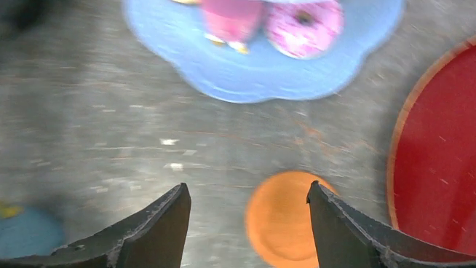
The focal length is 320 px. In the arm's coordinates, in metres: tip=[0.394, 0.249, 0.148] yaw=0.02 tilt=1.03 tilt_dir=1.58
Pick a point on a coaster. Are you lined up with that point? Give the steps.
Coaster: pixel (280, 219)
Where the gripper would land if lowered vertically: (247, 194)
Error right in the image: about 0.030 m
Error up in the image: about -0.023 m
Image right, in the arm's axes = (cos(yaw), sin(yaw)) = (cos(0.02), sin(0.02)) = (1.000, 0.020)
Image up, in the arm's axes = (-sin(yaw), cos(yaw)) = (-0.020, 1.000)
Move = error right * image right + error up * image up = 0.030 * (1.000, 0.020) + (-0.023) * (-0.020, 1.000) = (0.030, -0.022) m
Target = tip + move = (0.394, 0.249) + (0.030, -0.022) = (0.424, 0.227) m
Distance to move = sqrt(0.030^2 + (-0.022)^2) = 0.037 m
Lined up (within 0.02 m)? 0.037 >= 0.02, so no
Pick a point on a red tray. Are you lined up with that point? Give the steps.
Red tray: pixel (455, 124)
Where the gripper would land if lowered vertically: (247, 194)
Error right in the image: about 0.197 m
Error up in the image: about 0.065 m
Image right, in the arm's axes = (cos(yaw), sin(yaw)) = (cos(0.02), sin(0.02)) = (1.000, 0.020)
Image up, in the arm's axes = (-sin(yaw), cos(yaw)) = (-0.020, 1.000)
Move = error right * image right + error up * image up = 0.197 * (1.000, 0.020) + 0.065 * (-0.020, 1.000) = (0.196, 0.069) m
Target = tip + move = (0.394, 0.249) + (0.196, 0.069) = (0.590, 0.318) m
Distance to move = sqrt(0.196^2 + 0.069^2) = 0.208 m
Lined up (within 0.02 m)? 0.208 >= 0.02, so no
